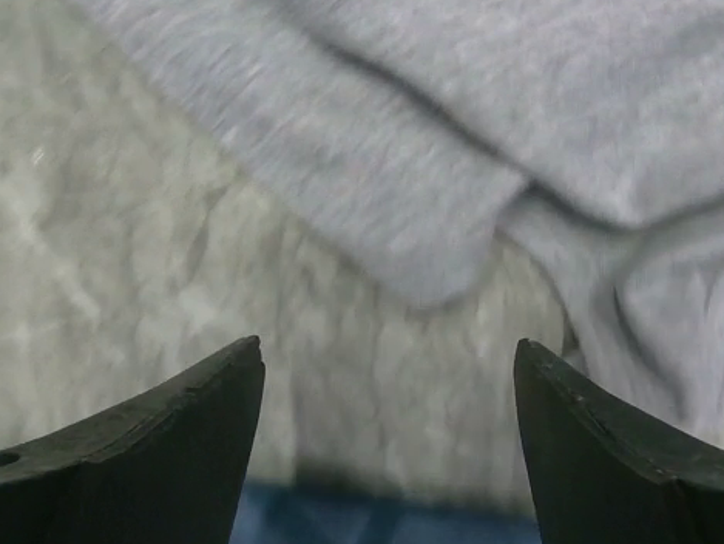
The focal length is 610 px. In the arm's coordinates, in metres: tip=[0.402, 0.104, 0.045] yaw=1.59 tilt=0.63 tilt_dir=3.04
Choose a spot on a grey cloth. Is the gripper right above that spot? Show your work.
Grey cloth: at (647, 93)
Going straight down, the gripper lands at: (381, 320)
Error right in the image ≈ 0.071 m
Error up in the image ≈ 0.062 m
Image right, in the arm's axes = (cos(yaw), sin(yaw)) = (cos(1.59), sin(1.59)) = (-0.019, 1.000)
Image up, in the arm's axes = (-sin(yaw), cos(yaw)) = (-1.000, -0.019)
Move = error right × image right + error up × image up = 0.071 × (-0.019, 1.000) + 0.062 × (-1.000, -0.019) = (-0.063, 0.070) m
Goal = tip + move = (0.402, 0.104) + (-0.063, 0.070) = (0.339, 0.174) m
Length of the move = √((-0.063)² + 0.070²) = 0.094 m
Lined up (within 0.02 m)? 0.094 ≥ 0.02, so no
